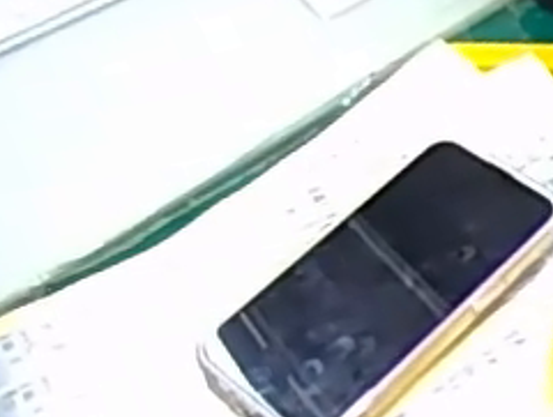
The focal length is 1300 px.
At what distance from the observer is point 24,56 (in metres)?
0.65

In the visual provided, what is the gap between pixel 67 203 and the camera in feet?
2.16

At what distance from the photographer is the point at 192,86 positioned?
648 millimetres

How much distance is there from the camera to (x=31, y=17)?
663 mm

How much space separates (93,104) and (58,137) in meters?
0.02

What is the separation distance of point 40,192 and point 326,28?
0.16 m

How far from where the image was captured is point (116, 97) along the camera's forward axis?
0.65m

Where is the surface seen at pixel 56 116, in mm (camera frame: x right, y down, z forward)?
(-107, -45, 650)

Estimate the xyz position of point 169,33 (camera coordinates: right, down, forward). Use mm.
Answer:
(-53, -87, 650)

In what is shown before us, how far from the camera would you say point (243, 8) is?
0.65 meters

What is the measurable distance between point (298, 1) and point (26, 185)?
0.16 meters

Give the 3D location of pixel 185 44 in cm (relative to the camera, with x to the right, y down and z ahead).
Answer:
(-4.5, -8.1, 64.9)

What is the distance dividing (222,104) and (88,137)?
2.66 inches

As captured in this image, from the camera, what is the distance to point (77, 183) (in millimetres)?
657

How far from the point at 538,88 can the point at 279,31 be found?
0.14 meters

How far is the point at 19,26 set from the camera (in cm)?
66.3

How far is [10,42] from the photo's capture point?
2.133 feet

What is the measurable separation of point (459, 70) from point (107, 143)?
0.599ft
